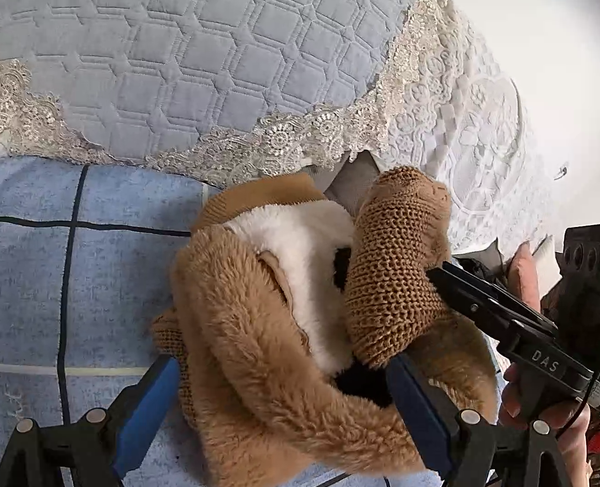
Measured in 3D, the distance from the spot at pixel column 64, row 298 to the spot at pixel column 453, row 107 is 69.4 cm.
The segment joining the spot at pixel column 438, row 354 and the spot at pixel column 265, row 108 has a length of 32.8 cm.
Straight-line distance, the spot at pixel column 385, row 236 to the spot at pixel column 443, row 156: 50.0 cm.
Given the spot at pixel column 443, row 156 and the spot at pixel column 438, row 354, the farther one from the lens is the spot at pixel column 443, row 156.
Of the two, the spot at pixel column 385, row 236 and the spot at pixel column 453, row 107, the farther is the spot at pixel column 453, row 107.
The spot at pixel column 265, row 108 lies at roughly 33.4 cm from the camera.
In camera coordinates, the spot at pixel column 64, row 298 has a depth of 19.6 cm.
